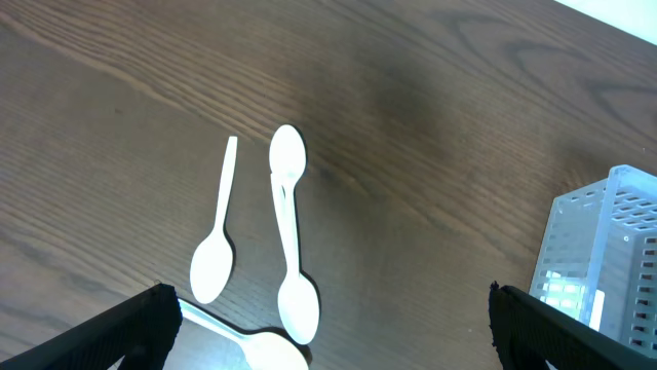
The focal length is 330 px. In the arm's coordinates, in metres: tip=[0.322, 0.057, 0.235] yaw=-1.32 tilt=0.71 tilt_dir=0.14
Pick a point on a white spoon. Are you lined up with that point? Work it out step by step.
White spoon: at (210, 267)
Going straight down, the gripper lands at: (304, 280)
Gap right in the image ≈ -0.091 m
Gap up in the image ≈ 0.010 m
Image right, in the arm's axes = (cos(yaw), sin(yaw)) = (cos(-1.32), sin(-1.32)) = (0.248, -0.969)
Image up, in the arm's axes = (-sin(yaw), cos(yaw)) = (0.969, 0.248)
Move = gap right × image right + gap up × image up = -0.091 × (0.248, -0.969) + 0.010 × (0.969, 0.248) = (-0.013, 0.091) m
New position = tip + move = (0.322, 0.057) + (-0.013, 0.091) = (0.309, 0.148) m
Distance to move = √((-0.013)² + 0.091²) = 0.092 m
Lined up (within 0.02 m)? 0.092 ≥ 0.02, so no
